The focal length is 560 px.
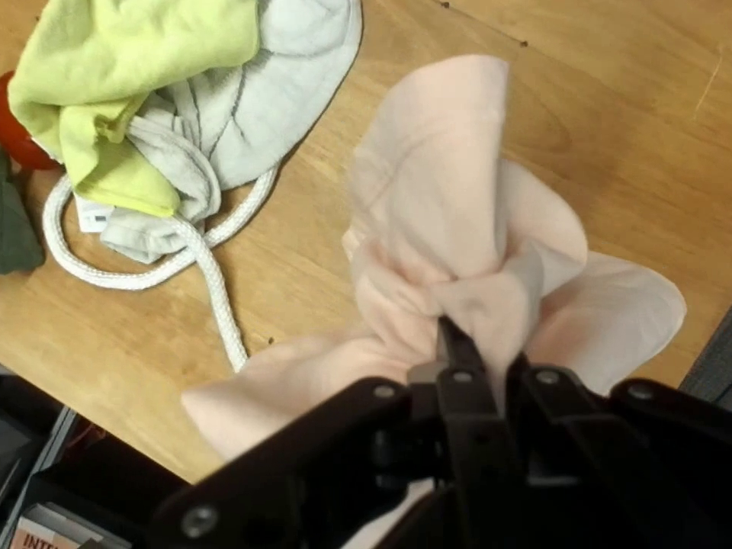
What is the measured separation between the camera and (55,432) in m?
1.45

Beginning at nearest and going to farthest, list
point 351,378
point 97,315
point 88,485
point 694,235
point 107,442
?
point 351,378 < point 694,235 < point 97,315 < point 88,485 < point 107,442

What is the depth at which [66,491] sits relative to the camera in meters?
1.01

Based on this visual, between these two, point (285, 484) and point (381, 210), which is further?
point (381, 210)

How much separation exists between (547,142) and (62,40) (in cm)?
35.3

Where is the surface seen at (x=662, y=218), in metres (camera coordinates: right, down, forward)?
(0.224, -0.042, 0.420)

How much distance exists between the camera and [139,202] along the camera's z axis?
42.3cm

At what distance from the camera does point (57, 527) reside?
0.95m

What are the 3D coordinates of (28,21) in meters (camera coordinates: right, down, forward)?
(-0.297, -0.223, 0.497)

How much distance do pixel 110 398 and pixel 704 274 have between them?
1.648 feet

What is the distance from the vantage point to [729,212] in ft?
1.35

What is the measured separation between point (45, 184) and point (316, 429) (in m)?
0.50

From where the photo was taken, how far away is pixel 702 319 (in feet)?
1.37

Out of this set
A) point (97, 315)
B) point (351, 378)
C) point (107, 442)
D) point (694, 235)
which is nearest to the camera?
point (351, 378)

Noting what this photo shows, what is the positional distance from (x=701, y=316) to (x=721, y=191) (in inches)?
3.71

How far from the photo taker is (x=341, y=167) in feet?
1.51

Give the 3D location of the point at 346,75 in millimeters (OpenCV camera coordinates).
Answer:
(-16, -161, 455)

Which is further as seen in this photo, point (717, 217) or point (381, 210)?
point (717, 217)

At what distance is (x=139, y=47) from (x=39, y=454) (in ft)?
4.59

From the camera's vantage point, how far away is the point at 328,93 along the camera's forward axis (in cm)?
45.4

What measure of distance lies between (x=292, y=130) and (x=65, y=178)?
0.674 ft

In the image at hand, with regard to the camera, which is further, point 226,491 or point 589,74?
point 589,74

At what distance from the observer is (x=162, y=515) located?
0.280 feet
